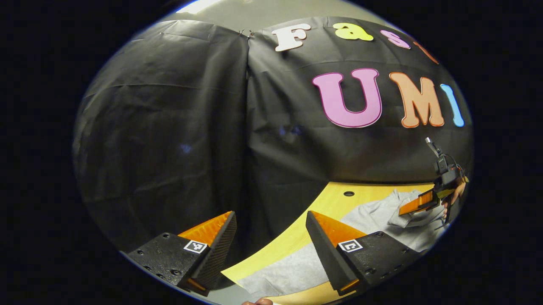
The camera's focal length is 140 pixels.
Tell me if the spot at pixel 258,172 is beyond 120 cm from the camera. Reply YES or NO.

NO

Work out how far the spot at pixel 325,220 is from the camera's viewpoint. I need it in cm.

That's 10.9 cm.

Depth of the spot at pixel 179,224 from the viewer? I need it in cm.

I'd say 35.3 cm.

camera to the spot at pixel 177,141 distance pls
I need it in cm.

I'd estimate 38.2 cm.

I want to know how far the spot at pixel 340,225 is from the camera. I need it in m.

Roughly 0.096 m from the viewpoint.

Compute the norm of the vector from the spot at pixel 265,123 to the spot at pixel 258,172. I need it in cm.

Close to 31.3 cm.

